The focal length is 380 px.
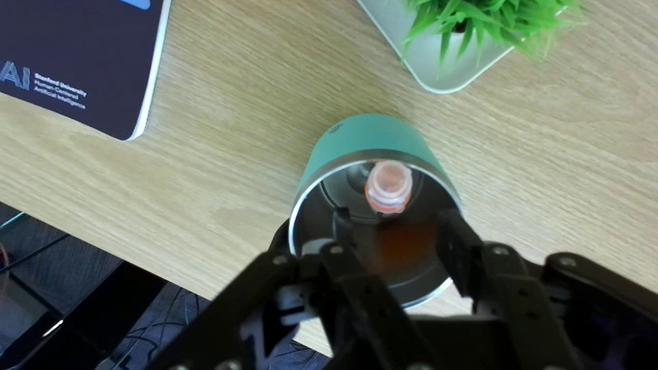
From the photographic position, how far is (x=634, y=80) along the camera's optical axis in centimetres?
24.7

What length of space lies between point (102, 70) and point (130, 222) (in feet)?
0.409

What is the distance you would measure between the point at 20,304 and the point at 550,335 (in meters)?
1.541

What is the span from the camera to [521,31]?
0.559 ft

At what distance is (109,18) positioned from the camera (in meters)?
0.252

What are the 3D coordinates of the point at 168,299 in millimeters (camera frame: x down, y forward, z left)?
(350, 1170, 496)

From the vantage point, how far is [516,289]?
0.098 meters

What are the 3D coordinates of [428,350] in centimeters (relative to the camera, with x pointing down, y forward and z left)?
(3.2, 7.4, -2.0)

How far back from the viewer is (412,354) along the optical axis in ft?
0.240

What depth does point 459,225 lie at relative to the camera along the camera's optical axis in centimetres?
14.8

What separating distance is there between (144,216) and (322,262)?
246mm

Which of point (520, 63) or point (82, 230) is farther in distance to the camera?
point (82, 230)

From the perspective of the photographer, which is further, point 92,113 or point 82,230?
point 82,230

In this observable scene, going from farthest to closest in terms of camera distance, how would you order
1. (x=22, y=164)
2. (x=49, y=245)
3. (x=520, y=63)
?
1. (x=49, y=245)
2. (x=22, y=164)
3. (x=520, y=63)

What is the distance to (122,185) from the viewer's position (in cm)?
30.5

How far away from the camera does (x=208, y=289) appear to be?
0.339 m

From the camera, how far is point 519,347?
7.6 centimetres

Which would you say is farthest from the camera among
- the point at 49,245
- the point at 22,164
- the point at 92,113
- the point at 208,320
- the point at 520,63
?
the point at 49,245

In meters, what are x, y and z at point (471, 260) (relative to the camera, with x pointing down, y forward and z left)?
(0.026, 0.132, -0.050)

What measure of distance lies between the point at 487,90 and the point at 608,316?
0.184m

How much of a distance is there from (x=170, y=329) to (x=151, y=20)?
3.857 feet

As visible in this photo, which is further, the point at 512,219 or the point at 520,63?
the point at 512,219

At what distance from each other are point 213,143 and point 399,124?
0.142 meters
